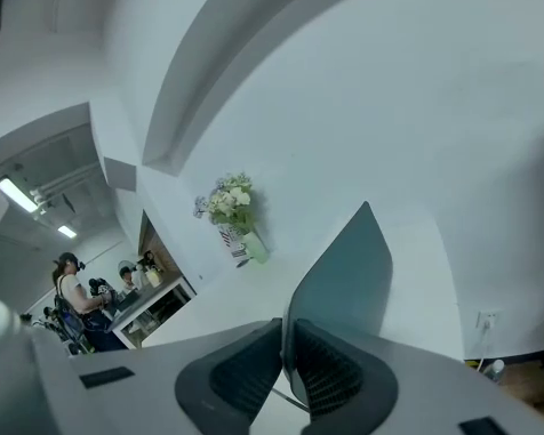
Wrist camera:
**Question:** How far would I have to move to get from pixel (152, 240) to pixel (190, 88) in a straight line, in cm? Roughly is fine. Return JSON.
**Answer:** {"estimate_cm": 269}

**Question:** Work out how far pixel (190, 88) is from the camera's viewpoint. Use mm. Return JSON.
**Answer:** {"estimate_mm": 558}

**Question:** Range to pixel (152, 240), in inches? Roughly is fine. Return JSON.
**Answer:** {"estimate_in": 99}

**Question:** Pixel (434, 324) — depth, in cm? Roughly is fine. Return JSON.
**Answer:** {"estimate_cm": 13}

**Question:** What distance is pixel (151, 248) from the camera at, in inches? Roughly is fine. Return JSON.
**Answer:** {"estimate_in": 115}

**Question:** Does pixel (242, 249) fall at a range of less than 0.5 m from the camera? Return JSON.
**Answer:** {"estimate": false}

